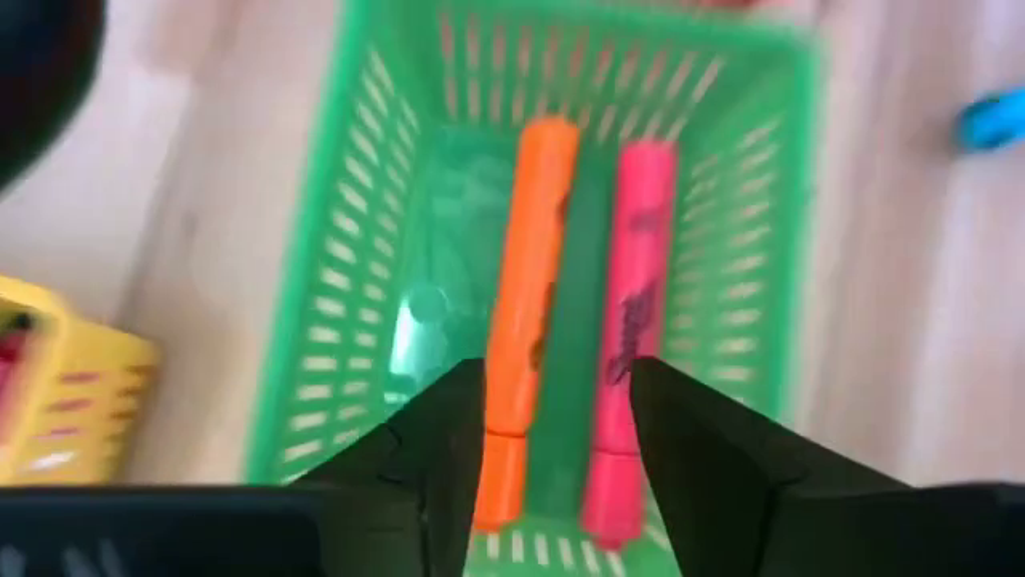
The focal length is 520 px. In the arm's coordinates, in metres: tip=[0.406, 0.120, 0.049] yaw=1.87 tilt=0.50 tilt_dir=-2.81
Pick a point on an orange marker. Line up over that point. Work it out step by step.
Orange marker: pixel (526, 305)
Where the gripper would land: (551, 381)
Offset right in the picture ~ -0.008 m
Offset up in the picture ~ 0.021 m
Picture right, in the arm's axes = (cos(yaw), sin(yaw)) = (cos(1.87), sin(1.87)) = (-0.295, 0.956)
Picture up, in the arm's axes = (-sin(yaw), cos(yaw)) = (-0.956, -0.295)
Move = offset right * picture right + offset up * picture up = -0.008 * (-0.295, 0.956) + 0.021 * (-0.956, -0.295) = (-0.018, -0.014) m
Target = tip + move = (0.406, 0.120) + (-0.018, -0.014) = (0.388, 0.106) m
Length of the move = sqrt((-0.018)**2 + (-0.014)**2) = 0.023 m
Lined up already (within 0.02 m)? 0.023 >= 0.02, so no
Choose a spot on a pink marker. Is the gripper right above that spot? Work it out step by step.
Pink marker: pixel (630, 321)
Where the gripper would land: (551, 381)
Offset right in the picture ~ 0.022 m
Offset up in the picture ~ 0.017 m
Picture right, in the arm's axes = (cos(yaw), sin(yaw)) = (cos(1.87), sin(1.87)) = (-0.295, 0.956)
Picture up, in the arm's axes = (-sin(yaw), cos(yaw)) = (-0.956, -0.295)
Move = offset right * picture right + offset up * picture up = 0.022 * (-0.295, 0.956) + 0.017 * (-0.956, -0.295) = (-0.023, 0.016) m
Target = tip + move = (0.406, 0.120) + (-0.023, 0.016) = (0.383, 0.136) m
Length of the move = sqrt((-0.023)**2 + 0.016**2) = 0.028 m
Lined up (within 0.02 m)? 0.028 >= 0.02, so no
